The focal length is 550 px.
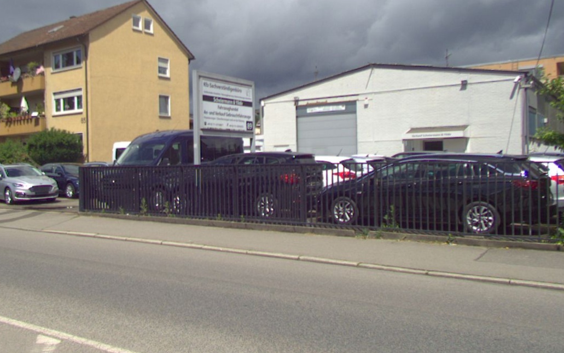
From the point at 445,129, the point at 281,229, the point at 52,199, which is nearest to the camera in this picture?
the point at 281,229

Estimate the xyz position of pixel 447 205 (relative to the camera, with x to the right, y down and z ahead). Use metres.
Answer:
(2.92, 0.49, 10.47)

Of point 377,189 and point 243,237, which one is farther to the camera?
point 377,189

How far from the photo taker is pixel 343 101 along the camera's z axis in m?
33.3

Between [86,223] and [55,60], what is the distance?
24646mm

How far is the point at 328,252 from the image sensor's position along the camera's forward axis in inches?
367

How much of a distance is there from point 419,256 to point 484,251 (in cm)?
108

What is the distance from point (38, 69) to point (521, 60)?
138 feet

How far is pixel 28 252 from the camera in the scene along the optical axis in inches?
362

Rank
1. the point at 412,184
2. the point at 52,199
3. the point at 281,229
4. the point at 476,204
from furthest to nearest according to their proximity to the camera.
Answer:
the point at 52,199, the point at 281,229, the point at 412,184, the point at 476,204

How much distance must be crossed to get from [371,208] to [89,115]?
83.6ft

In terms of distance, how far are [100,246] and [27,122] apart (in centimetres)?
2848

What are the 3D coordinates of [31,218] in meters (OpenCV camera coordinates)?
(-7.40, 1.22, 15.29)

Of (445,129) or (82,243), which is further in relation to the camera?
(445,129)

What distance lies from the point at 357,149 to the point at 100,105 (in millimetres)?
15842

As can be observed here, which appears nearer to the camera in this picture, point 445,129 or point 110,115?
point 445,129

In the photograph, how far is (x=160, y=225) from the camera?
13.0 meters

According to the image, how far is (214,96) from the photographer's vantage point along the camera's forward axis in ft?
46.1

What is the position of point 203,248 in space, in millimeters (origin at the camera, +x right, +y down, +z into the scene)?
(-1446, 1290, 9995)

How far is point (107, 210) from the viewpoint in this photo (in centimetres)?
1663

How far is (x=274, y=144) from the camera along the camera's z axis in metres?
35.8

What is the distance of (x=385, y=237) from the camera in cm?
1058

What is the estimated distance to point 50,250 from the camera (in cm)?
945
